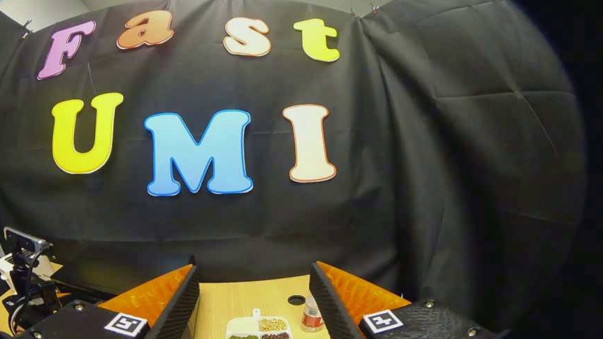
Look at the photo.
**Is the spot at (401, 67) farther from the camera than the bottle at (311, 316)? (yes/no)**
yes

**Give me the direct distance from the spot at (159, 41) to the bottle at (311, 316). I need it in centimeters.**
About 105.0cm.

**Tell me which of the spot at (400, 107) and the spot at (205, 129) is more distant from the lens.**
The spot at (400, 107) lies farther out.

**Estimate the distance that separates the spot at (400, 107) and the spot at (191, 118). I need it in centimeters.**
About 72.2cm apart.

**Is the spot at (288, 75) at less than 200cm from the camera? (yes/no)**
yes

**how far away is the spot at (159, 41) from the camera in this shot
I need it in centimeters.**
Its depth is about 54.7cm.

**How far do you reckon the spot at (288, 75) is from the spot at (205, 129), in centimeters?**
About 36.0cm.

